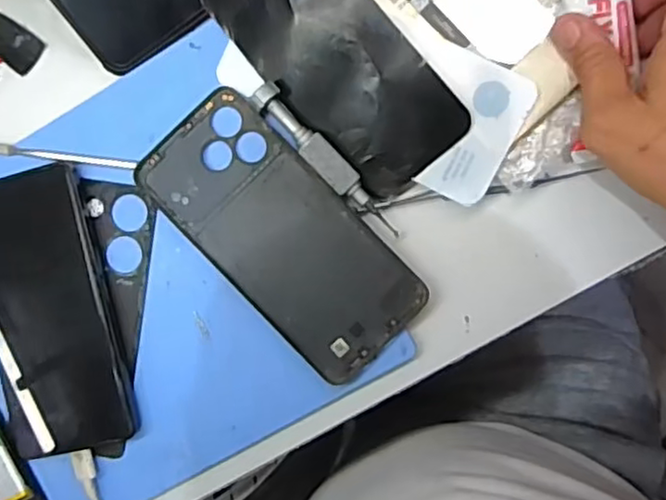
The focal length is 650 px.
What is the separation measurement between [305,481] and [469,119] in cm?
33.9

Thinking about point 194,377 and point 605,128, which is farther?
point 194,377

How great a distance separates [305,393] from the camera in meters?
0.37

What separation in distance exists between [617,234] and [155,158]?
0.26m

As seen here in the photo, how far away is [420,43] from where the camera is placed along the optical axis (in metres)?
0.35

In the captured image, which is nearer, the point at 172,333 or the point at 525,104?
the point at 525,104

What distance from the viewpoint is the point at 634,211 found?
1.187 ft

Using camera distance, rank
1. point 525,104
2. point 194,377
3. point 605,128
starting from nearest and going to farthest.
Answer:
point 605,128 < point 525,104 < point 194,377

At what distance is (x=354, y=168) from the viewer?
0.36 metres

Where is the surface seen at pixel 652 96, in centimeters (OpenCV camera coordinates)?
(14.1, -6.8, 28.8)

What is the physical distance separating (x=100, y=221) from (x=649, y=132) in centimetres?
29.4

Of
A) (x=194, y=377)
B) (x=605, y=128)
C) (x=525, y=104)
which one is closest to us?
(x=605, y=128)

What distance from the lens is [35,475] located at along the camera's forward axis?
0.39 m

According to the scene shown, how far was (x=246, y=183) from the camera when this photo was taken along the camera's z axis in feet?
1.21

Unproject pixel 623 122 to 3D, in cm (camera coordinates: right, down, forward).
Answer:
(13.2, -5.8, 29.7)

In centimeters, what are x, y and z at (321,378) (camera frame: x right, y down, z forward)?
(-0.6, 7.2, 36.6)

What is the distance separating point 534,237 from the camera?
368 mm

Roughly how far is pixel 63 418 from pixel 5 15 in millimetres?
240

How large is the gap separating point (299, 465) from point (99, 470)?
0.20 m

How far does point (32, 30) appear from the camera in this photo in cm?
38.9

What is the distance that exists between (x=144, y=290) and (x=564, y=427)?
1.117 ft

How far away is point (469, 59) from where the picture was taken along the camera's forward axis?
34.8 cm

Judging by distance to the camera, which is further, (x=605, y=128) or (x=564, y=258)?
(x=564, y=258)
